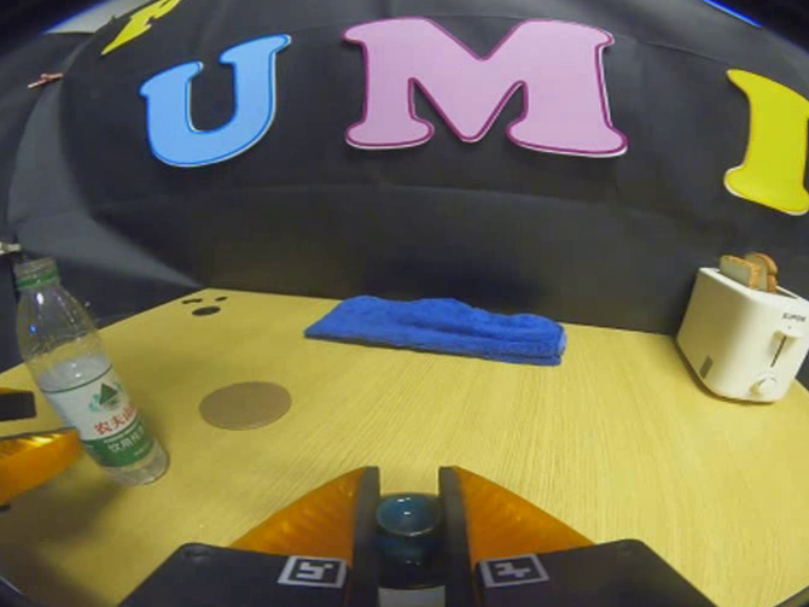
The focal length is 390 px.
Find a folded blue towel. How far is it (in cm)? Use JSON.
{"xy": [438, 327], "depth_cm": 59.5}
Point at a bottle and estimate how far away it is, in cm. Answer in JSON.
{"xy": [89, 372], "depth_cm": 20.9}
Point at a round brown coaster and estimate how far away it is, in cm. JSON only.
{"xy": [246, 406], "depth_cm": 41.4}
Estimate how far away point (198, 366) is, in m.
0.50
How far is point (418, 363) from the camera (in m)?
0.52
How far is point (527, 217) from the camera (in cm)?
54.1
